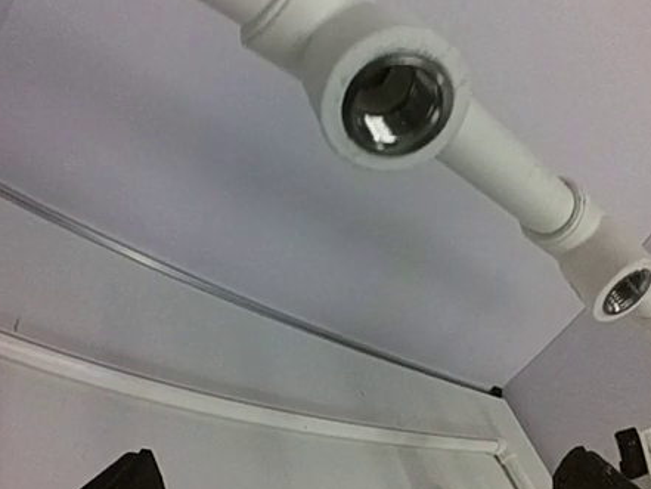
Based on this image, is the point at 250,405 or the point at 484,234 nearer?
the point at 250,405

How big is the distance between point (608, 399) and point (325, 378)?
60.4cm

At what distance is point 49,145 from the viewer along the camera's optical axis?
577 millimetres

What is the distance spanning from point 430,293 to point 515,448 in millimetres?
355

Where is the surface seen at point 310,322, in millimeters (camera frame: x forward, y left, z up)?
(834, 25, -130)

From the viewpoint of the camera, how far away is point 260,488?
1.523ft

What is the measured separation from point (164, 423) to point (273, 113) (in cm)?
39.1

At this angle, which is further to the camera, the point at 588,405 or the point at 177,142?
the point at 588,405

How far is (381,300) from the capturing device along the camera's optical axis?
0.844 meters

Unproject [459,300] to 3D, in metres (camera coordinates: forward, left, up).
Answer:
(0.890, -0.244, -0.103)

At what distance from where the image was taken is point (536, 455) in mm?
891

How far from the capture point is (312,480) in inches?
20.20

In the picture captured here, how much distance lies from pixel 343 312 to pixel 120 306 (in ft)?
1.318

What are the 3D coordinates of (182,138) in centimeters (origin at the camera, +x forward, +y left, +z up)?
(61.6, 18.4, 13.4)

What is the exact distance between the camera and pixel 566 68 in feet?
2.187

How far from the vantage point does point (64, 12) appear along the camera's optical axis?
1.620 feet

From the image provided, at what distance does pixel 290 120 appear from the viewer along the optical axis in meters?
0.634

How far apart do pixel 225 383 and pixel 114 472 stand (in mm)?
495

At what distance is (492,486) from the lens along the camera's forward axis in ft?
2.327

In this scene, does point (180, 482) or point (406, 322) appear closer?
point (180, 482)

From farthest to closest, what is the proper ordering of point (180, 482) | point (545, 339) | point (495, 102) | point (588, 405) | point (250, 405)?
1. point (545, 339)
2. point (588, 405)
3. point (495, 102)
4. point (250, 405)
5. point (180, 482)

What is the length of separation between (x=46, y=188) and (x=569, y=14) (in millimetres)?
773

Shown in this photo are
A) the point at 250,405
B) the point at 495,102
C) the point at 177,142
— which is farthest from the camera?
the point at 495,102
